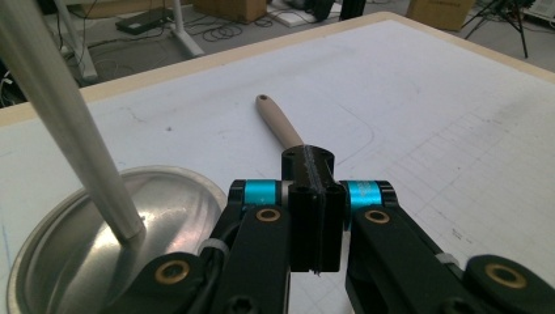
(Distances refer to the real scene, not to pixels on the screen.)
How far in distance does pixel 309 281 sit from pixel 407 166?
157 millimetres

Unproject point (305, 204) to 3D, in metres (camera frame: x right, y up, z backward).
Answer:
(0.008, -0.013, -0.079)

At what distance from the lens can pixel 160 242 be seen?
7.84 inches

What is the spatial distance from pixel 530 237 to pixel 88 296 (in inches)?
12.99

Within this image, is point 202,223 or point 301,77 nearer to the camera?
point 202,223

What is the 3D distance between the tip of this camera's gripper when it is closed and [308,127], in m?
0.207

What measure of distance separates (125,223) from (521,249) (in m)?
0.296

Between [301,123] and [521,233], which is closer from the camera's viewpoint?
[521,233]

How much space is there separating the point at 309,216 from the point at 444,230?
204 mm

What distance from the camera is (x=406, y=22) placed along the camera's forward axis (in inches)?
24.17

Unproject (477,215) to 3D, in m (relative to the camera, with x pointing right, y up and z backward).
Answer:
(0.173, -0.051, -0.245)

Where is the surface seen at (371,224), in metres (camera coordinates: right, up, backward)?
(0.023, -0.016, -0.069)

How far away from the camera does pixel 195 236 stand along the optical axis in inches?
8.18

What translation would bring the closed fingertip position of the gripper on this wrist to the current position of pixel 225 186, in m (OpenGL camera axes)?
(-0.055, -0.018, -0.136)

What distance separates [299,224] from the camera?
0.261 ft

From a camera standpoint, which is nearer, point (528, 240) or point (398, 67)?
point (528, 240)

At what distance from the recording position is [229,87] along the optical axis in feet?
1.191

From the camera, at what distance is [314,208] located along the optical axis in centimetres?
7.9

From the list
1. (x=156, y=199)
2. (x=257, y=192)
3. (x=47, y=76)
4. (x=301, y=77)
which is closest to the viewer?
(x=257, y=192)

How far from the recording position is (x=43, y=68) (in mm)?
107

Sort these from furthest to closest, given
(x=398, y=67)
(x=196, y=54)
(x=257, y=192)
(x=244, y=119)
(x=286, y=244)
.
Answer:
(x=196, y=54) > (x=398, y=67) > (x=244, y=119) > (x=257, y=192) > (x=286, y=244)

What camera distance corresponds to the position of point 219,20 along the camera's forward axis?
2.217 meters

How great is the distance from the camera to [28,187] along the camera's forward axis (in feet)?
0.770

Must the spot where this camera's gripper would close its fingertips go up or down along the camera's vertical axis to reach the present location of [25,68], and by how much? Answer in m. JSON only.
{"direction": "up", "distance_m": 0.040}

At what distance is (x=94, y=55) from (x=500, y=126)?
1978 mm

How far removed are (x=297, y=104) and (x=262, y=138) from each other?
77mm

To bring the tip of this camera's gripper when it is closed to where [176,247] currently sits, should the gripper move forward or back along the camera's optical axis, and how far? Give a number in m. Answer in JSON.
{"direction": "forward", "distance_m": 0.085}
